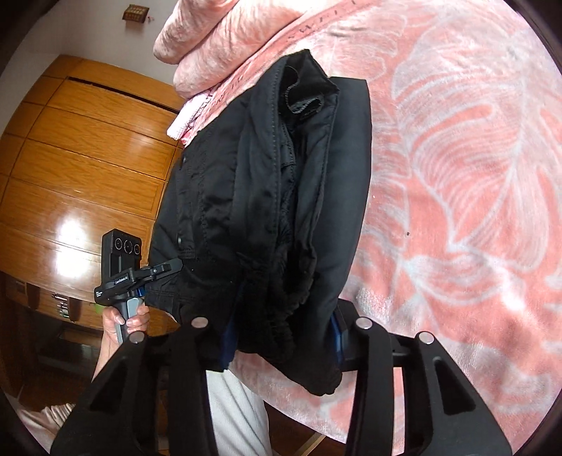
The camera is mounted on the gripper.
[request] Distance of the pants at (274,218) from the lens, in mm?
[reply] Somewhere near 98 millimeters.
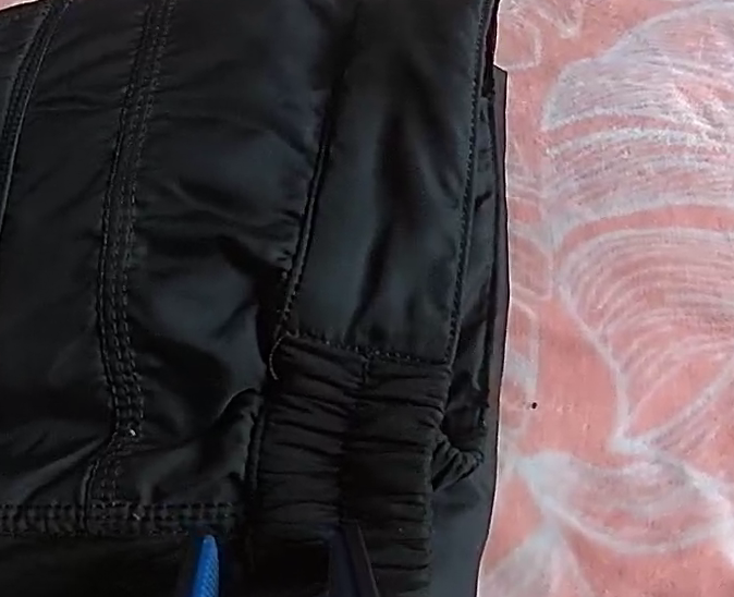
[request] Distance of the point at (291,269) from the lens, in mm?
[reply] Somewhere near 142 millimeters.
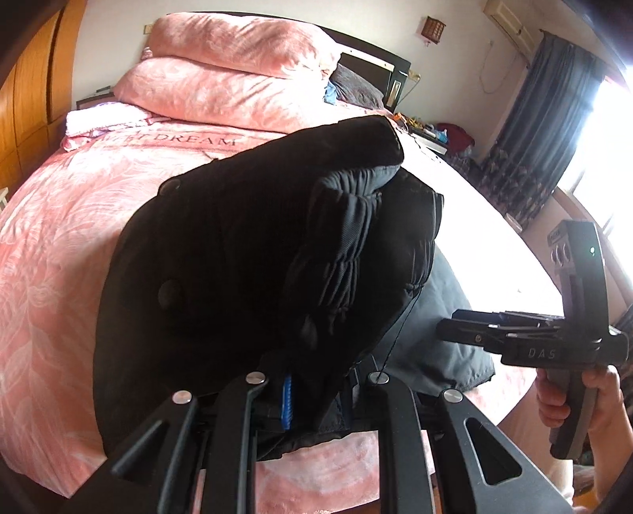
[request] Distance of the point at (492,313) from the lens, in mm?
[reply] Somewhere near 190 millimeters.
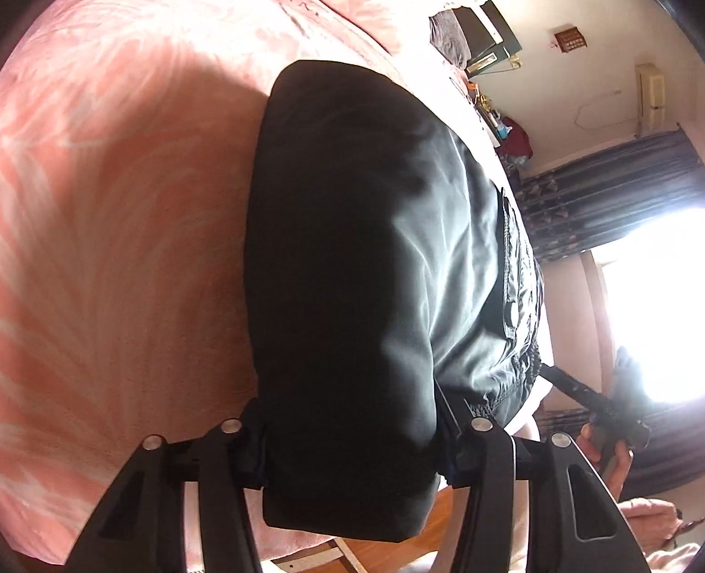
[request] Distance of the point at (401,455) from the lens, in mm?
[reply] Somewhere near 75 millimeters.
